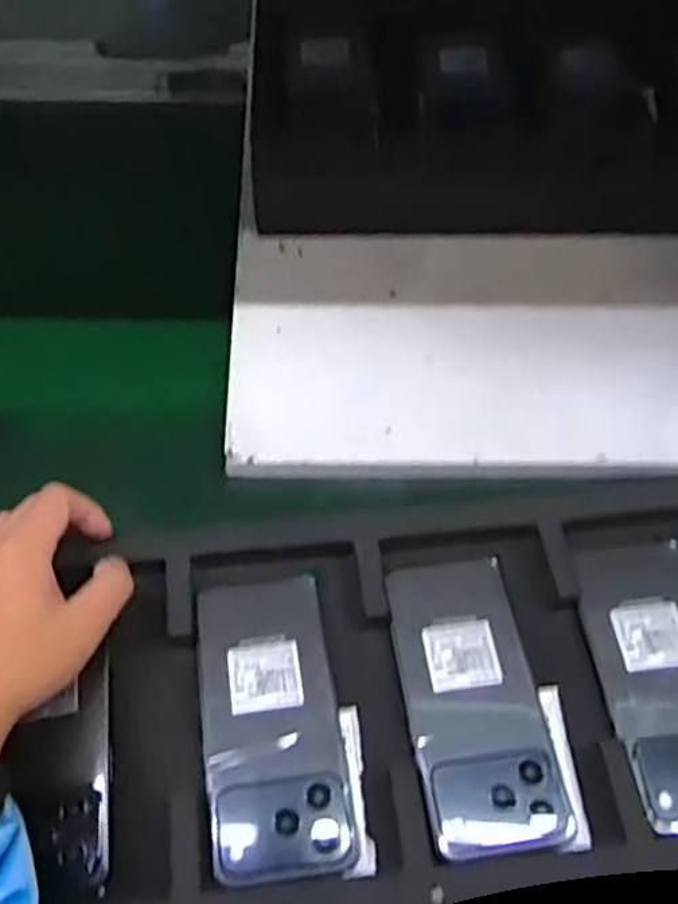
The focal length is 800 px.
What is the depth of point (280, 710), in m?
0.439
